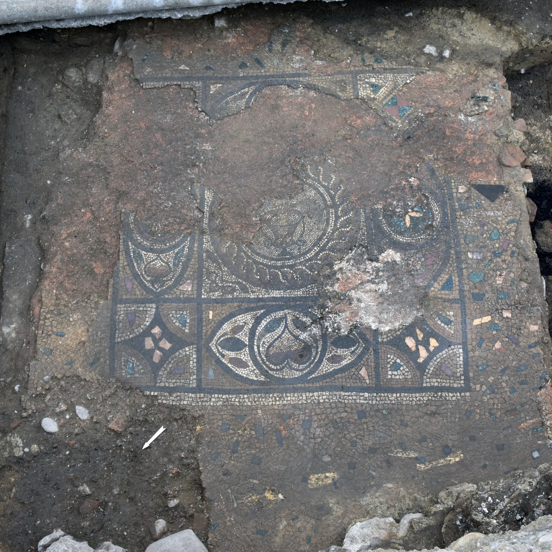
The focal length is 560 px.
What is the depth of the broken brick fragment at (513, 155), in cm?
320.5
